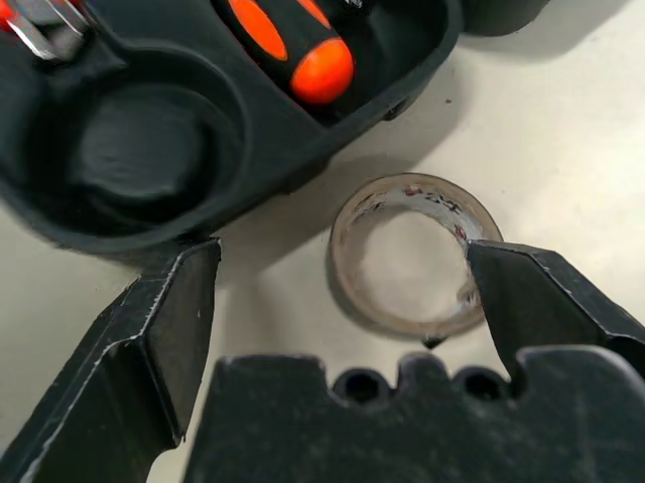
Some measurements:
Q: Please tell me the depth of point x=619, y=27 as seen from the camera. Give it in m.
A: I'd say 0.160 m.
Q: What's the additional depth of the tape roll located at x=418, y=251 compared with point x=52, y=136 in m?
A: I'd say 0.022 m.
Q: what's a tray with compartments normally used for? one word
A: Storage
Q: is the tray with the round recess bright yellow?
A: No, it's black.
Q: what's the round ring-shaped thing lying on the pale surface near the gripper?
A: It's a nearly used-up roll of tape.
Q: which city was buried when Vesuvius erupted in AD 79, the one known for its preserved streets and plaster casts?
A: Pompeii was buried by the eruption of Vesuvius in AD 79.
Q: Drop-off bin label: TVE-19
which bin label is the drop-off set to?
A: The drop-off bin label is TVE-19.
